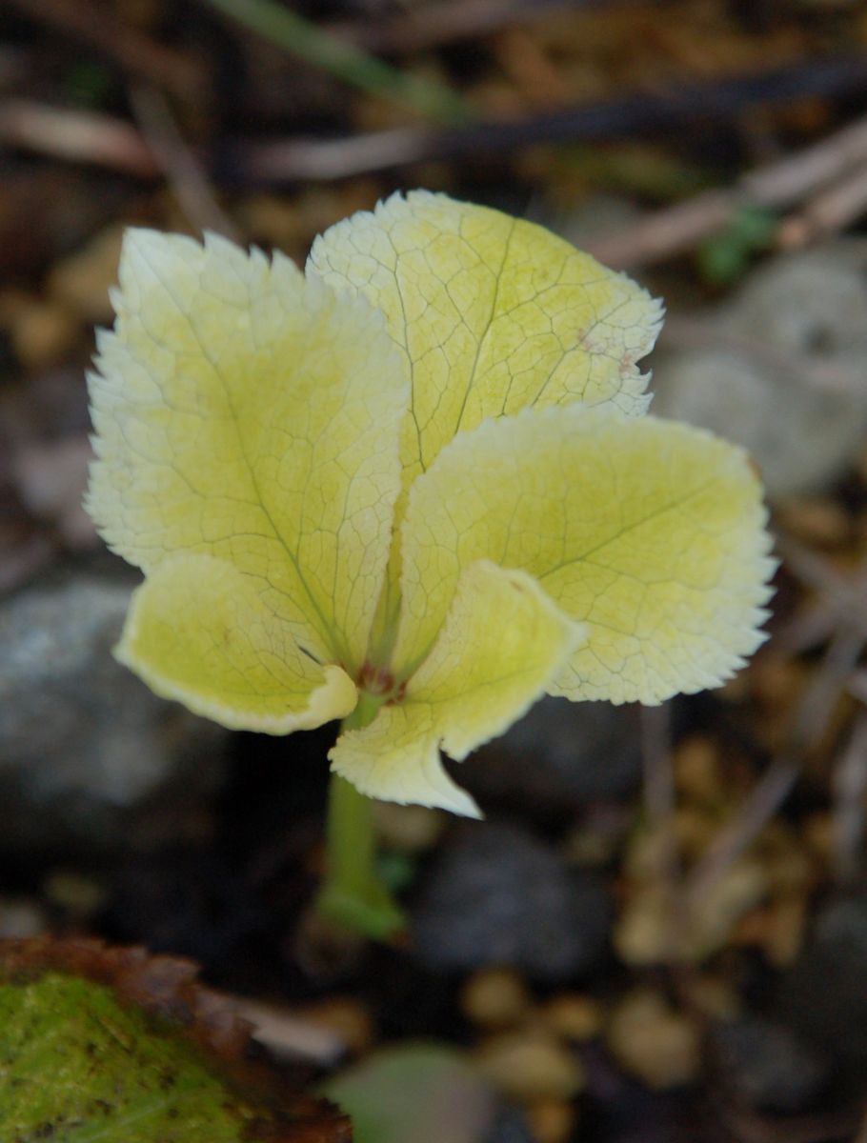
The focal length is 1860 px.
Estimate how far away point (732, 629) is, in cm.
11.9
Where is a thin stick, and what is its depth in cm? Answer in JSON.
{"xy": [178, 162], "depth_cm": 21.7}
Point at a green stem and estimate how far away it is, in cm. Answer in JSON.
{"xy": [355, 852], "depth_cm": 15.4}
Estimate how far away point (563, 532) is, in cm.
12.2
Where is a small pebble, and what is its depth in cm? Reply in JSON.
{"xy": [769, 1065], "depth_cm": 17.0}
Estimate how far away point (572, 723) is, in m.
0.184
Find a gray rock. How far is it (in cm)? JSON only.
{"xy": [509, 907], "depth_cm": 17.5}
